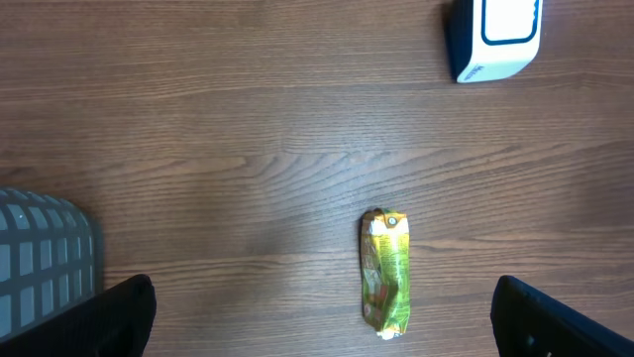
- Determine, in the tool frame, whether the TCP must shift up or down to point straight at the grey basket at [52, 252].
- Go down.
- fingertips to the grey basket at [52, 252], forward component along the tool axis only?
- 0.153 m ahead.
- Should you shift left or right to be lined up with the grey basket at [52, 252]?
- Pretty sure it's left.
